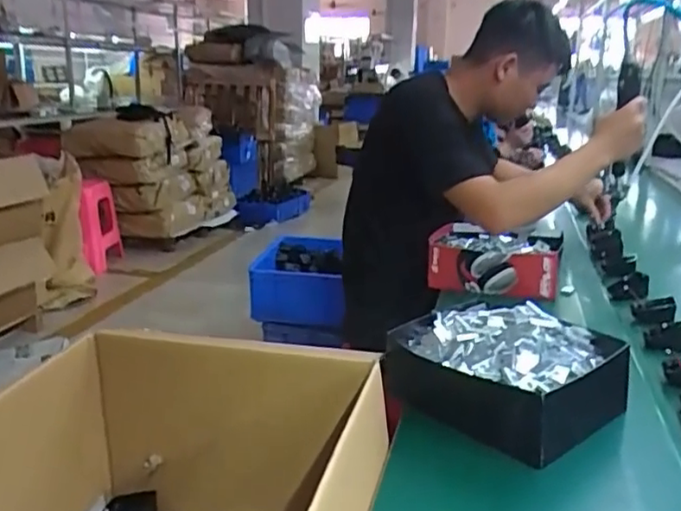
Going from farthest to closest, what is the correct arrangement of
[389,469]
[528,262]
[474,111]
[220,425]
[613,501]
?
[474,111] → [528,262] → [220,425] → [389,469] → [613,501]

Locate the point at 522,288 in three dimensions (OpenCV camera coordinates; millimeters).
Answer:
(328, 60, 1135)

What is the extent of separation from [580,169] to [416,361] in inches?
26.03

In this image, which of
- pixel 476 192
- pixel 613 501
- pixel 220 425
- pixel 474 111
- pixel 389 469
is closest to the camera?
pixel 613 501

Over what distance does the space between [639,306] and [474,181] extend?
0.37 meters

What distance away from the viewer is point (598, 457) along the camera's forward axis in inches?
26.65

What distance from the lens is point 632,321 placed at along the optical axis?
107.6 centimetres

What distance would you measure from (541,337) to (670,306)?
41.2cm

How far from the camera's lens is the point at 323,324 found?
2.08 meters

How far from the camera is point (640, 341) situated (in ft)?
3.34

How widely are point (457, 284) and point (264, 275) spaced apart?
966 millimetres

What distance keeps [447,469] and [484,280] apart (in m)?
0.55

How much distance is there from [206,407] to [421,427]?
26.4cm

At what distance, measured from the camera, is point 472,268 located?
3.789 feet

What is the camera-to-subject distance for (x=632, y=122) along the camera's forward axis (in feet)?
3.89

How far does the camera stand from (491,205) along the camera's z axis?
1291 millimetres

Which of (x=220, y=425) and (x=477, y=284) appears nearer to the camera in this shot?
(x=220, y=425)

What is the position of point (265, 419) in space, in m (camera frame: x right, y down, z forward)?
(-0.090, 0.199, 0.760)

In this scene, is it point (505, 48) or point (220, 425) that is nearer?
point (220, 425)

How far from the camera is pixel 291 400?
0.74 m

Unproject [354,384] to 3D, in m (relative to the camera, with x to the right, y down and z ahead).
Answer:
(0.016, 0.143, 0.695)

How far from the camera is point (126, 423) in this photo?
2.711ft

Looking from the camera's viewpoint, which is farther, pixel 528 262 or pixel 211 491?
pixel 528 262
